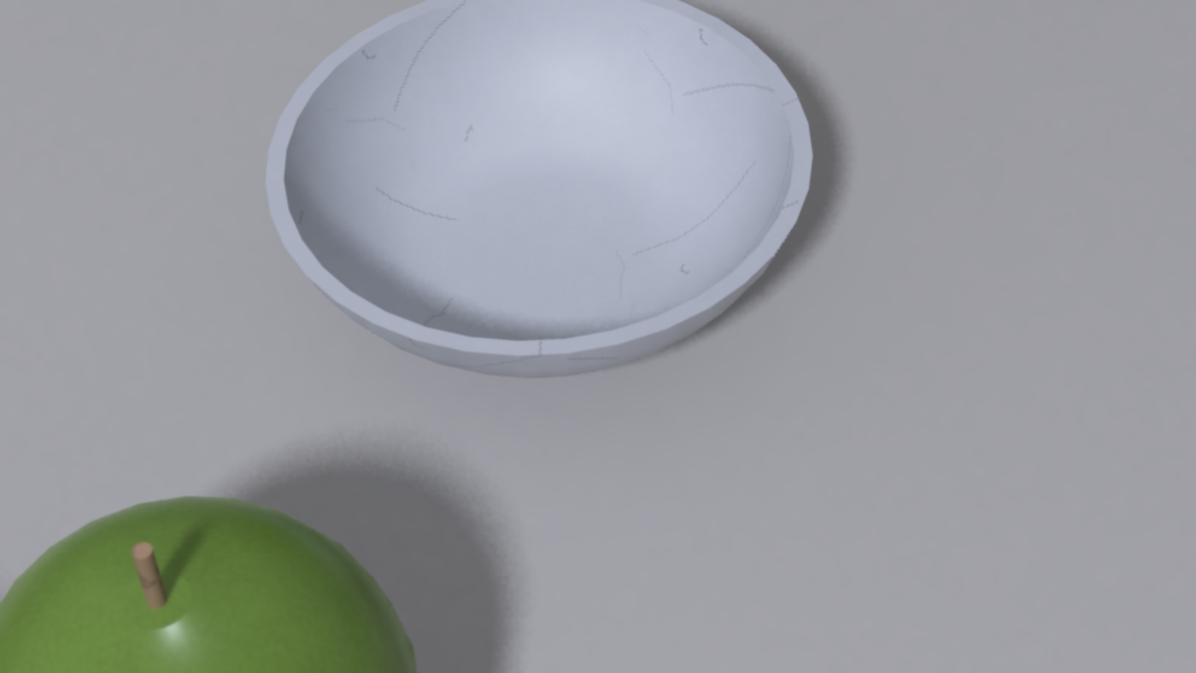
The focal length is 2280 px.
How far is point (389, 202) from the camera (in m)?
0.395
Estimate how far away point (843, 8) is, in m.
0.436
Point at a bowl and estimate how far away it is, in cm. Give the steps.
Position in the image: (539, 178)
Edge pixels: (266, 189), (808, 189)
Size in pixels = 808 − 266 = 542 px
Actual size ≈ 8.8 cm
Distance from the camera = focal length × actual size ÷ size in pixels = 2280 × 8.8 ÷ 542 = 37.0 cm
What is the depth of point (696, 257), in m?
0.385
